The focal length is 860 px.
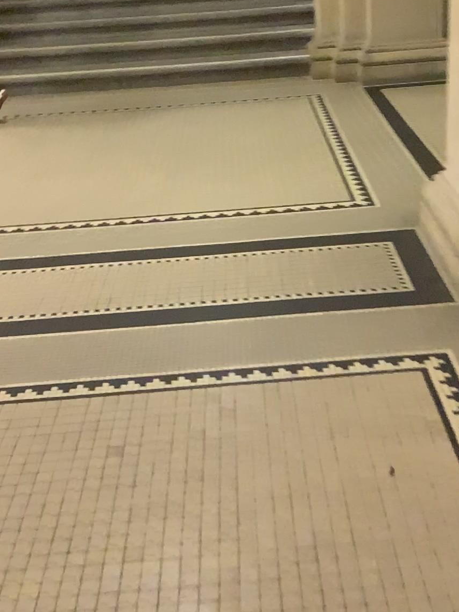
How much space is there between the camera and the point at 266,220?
385 centimetres

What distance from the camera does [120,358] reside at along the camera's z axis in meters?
2.84

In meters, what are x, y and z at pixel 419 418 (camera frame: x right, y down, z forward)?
(0.53, 0.31, 2.42)

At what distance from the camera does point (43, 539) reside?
2120 millimetres

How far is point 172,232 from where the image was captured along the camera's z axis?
3786mm

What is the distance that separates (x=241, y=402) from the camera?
2.58 meters

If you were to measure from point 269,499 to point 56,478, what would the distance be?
0.57 m

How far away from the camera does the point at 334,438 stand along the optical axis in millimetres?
2378

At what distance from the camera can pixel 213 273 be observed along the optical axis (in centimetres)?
339

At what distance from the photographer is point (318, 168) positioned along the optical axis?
14.8 feet

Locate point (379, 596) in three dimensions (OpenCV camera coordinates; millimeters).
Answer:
(314, 603, 1869)

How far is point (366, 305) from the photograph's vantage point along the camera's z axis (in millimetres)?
3059

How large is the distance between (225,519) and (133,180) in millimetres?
2683

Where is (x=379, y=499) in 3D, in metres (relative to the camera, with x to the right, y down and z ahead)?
(0.36, 0.47, 2.14)
